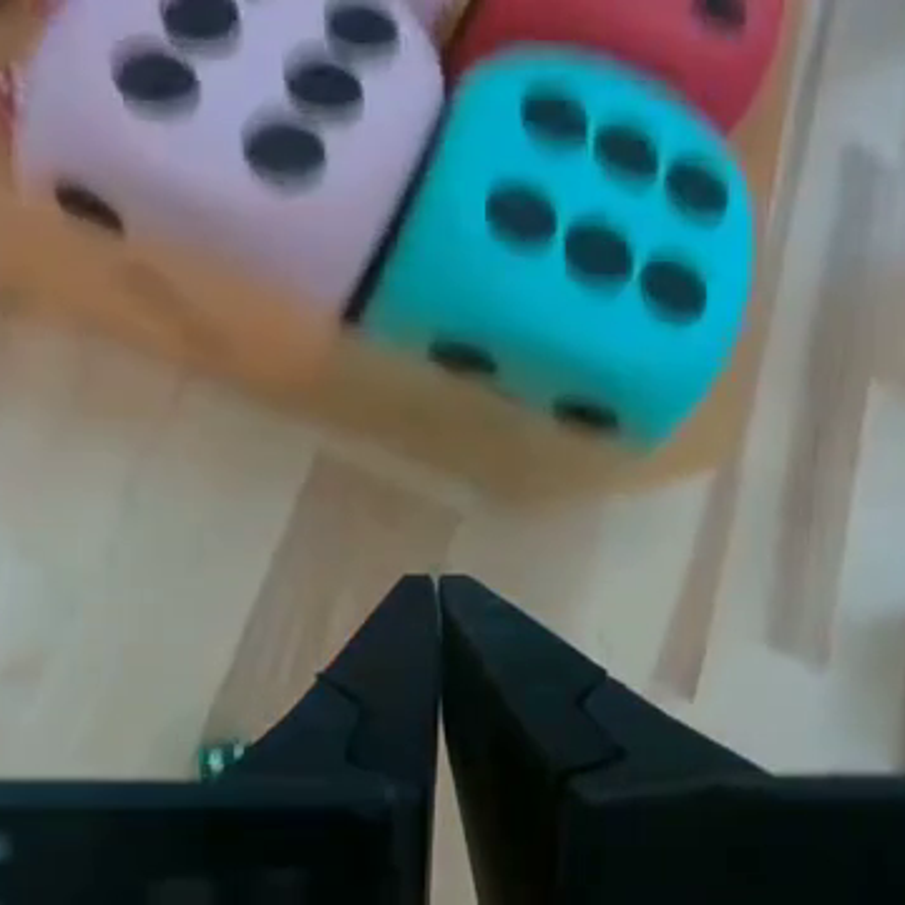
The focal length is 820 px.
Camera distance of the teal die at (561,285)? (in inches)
6.9
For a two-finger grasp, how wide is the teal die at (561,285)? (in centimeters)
7.9
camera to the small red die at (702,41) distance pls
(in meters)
0.205
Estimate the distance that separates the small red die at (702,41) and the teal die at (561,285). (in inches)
3.4
